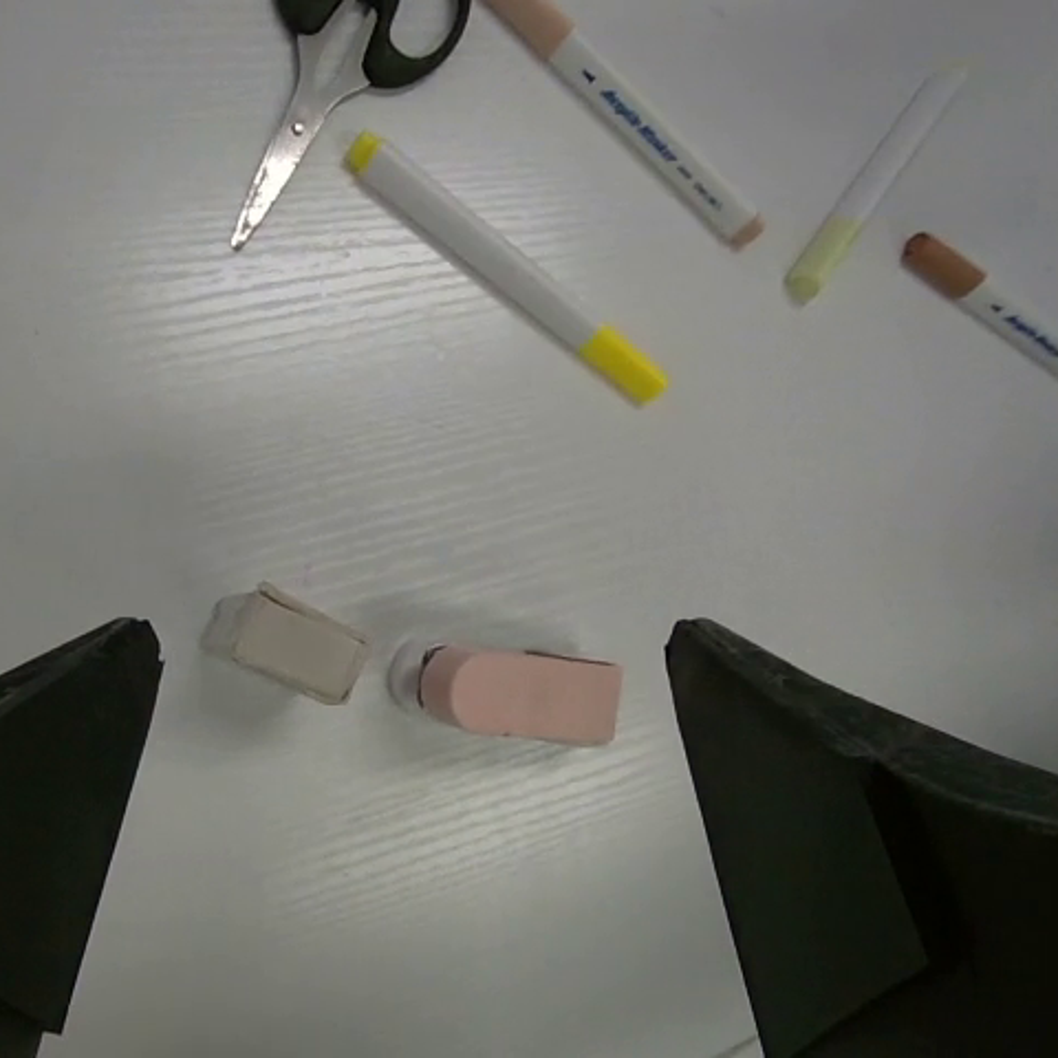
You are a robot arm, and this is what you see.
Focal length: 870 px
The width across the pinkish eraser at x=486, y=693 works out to 22 mm.
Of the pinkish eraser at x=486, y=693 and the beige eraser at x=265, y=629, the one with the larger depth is the pinkish eraser.
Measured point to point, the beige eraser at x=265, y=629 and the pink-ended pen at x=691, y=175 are 210 mm apart.
